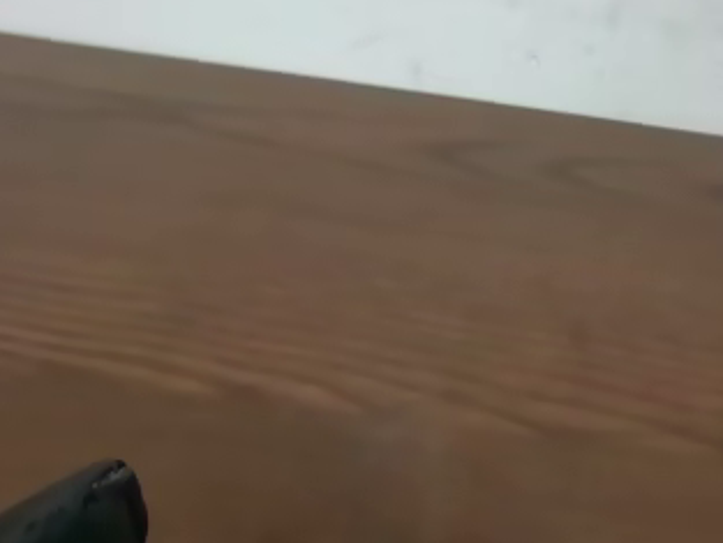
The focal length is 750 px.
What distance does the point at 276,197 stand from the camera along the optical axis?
18.37 inches

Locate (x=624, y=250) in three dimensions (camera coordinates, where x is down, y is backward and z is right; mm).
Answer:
(-12, -437, 160)

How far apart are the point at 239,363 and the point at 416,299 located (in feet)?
0.315

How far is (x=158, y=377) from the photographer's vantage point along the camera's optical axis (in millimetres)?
342

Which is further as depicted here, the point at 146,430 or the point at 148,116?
the point at 148,116

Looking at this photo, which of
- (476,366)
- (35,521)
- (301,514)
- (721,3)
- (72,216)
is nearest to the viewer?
(35,521)

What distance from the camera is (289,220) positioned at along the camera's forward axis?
1.462ft

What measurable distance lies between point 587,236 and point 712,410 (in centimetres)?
14.6

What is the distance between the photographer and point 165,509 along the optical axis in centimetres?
29.0

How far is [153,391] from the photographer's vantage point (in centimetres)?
33.6

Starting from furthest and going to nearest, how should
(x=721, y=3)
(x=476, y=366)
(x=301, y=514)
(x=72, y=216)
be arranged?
(x=721, y=3) → (x=72, y=216) → (x=476, y=366) → (x=301, y=514)

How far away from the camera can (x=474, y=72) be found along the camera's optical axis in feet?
1.927

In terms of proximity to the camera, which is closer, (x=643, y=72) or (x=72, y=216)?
(x=72, y=216)

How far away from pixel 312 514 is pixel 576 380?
0.451ft

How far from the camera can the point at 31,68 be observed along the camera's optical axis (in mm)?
598

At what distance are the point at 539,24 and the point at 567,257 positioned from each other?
0.222 meters

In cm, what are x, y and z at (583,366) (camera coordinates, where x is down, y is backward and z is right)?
(4.6, -35.5, 10.8)

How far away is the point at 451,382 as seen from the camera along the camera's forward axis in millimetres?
344

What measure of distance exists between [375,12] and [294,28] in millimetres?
66

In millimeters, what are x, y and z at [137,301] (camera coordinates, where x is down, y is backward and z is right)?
(14, -383, -104)

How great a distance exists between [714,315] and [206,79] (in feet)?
1.359

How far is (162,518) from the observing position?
28.6 centimetres

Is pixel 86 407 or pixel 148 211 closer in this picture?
pixel 86 407
